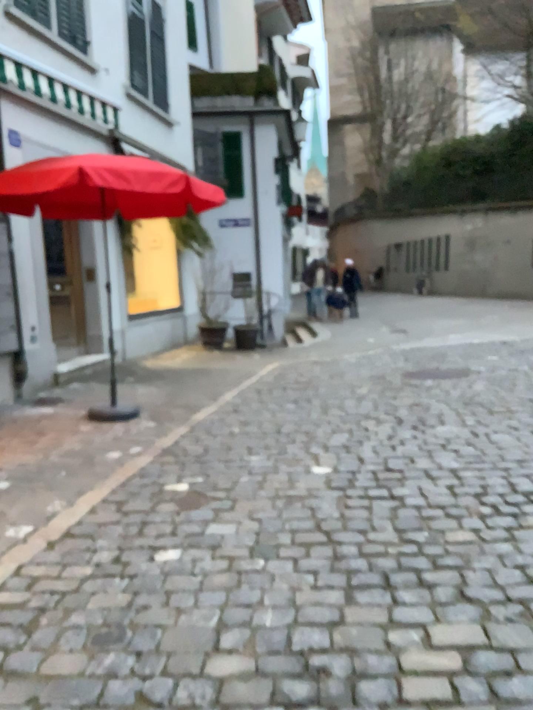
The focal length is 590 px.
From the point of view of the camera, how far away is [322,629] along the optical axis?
2062mm

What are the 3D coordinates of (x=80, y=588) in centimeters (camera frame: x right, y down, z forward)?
(-76, 99, 244)

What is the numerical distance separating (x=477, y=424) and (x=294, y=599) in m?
2.66

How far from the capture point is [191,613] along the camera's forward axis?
222 centimetres

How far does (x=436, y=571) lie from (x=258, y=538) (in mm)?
826

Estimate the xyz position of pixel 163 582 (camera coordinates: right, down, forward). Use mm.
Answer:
(-418, 969, 2447)

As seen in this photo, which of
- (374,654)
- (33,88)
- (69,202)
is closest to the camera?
(374,654)

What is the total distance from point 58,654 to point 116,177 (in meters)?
3.13

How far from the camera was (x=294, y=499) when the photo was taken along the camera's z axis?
10.6ft

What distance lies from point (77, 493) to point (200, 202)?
232 cm

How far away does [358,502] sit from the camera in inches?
124

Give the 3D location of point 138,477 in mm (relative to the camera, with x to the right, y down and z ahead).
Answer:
(-783, 804, 3680)

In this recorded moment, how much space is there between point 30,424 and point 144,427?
0.93 m

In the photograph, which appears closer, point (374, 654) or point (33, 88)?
point (374, 654)

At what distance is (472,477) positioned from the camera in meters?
3.38

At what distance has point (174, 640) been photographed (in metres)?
2.06

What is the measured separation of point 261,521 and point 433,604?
1035 millimetres

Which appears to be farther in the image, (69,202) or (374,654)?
(69,202)

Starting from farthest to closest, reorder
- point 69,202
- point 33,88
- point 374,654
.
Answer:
point 69,202, point 33,88, point 374,654

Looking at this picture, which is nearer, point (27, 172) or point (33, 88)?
point (33, 88)

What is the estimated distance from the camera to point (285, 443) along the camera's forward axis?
4.21 m

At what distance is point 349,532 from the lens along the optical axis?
2795 mm

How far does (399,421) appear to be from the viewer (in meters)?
4.63
